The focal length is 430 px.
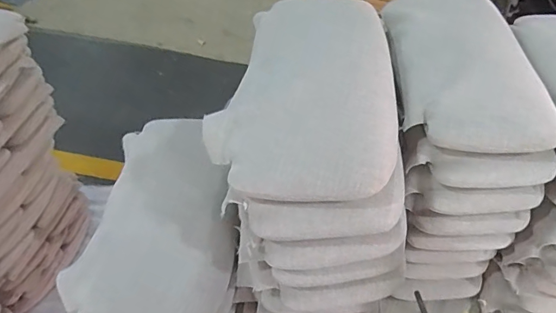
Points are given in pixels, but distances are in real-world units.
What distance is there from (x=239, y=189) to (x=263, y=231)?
6.1 centimetres

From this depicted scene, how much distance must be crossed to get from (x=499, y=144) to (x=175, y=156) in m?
0.552

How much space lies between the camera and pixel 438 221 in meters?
0.630

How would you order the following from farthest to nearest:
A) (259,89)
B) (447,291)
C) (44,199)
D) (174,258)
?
(44,199) > (447,291) > (174,258) > (259,89)

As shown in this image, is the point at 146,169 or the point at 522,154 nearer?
the point at 522,154

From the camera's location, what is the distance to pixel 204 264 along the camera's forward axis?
68.4 cm

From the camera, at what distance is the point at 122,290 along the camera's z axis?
26.15 inches

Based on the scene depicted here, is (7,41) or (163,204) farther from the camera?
(7,41)

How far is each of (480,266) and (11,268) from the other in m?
1.331

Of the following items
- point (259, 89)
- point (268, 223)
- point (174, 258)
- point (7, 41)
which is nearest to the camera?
point (268, 223)

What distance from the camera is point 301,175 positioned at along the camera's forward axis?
1.560 feet

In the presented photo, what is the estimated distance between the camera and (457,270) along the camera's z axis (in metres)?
0.748

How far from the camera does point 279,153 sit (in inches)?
19.60

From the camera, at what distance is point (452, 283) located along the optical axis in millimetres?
774

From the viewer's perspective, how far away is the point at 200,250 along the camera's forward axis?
700 mm

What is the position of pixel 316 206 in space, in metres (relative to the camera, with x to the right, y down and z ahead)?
(0.046, 0.059, 0.505)

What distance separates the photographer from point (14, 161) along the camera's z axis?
126.4 cm

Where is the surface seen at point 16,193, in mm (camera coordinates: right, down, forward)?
(-741, 103, 1304)

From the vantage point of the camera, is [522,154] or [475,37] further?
[475,37]

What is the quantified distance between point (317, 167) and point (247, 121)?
4.48 inches

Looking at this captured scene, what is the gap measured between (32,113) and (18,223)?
0.329m

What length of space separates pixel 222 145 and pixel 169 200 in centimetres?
26.7

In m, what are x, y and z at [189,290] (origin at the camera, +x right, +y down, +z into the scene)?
(-0.129, 0.199, 0.662)
